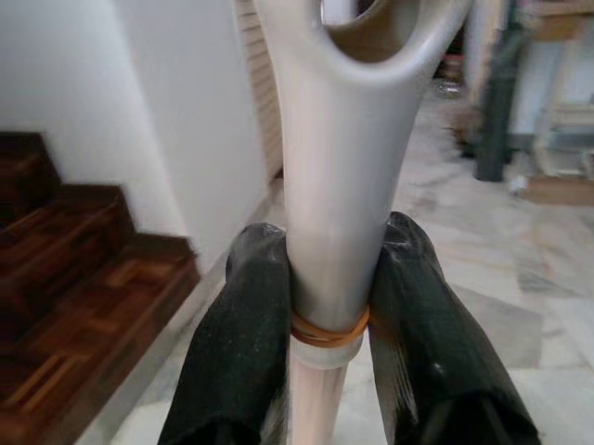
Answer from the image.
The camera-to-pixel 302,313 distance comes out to 8.5 cm.
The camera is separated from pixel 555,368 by 93.3 cm.
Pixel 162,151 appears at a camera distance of 99.4 cm.
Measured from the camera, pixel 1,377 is 84.5 cm away.
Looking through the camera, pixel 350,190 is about 6.6 cm away.
